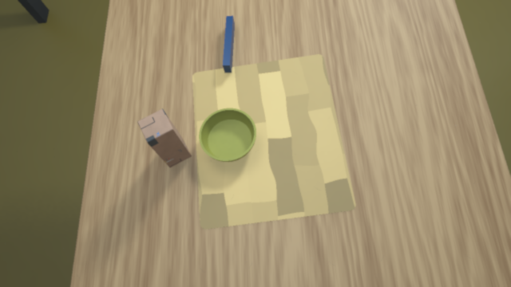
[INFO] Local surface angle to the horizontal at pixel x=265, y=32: 0°
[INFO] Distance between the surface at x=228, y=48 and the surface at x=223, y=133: 6.4 inches
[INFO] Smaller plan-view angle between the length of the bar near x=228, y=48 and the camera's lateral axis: 88°
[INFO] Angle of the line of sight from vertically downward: 23°
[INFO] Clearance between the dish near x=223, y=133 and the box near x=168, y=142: 0.9 inches
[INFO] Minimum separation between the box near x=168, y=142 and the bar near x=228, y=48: 5.7 inches
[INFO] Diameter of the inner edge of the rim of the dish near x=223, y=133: 3.4 inches
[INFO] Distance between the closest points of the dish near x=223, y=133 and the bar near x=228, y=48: 3.5 inches
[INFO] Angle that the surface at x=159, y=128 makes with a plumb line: 90°
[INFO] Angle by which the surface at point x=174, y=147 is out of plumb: 0°
